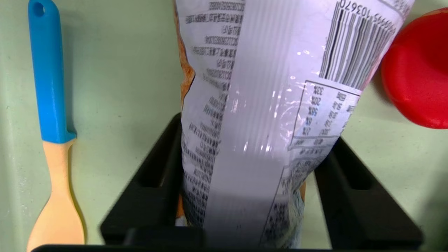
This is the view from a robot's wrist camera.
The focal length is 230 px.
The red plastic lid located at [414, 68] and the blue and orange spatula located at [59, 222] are 223 mm apart.
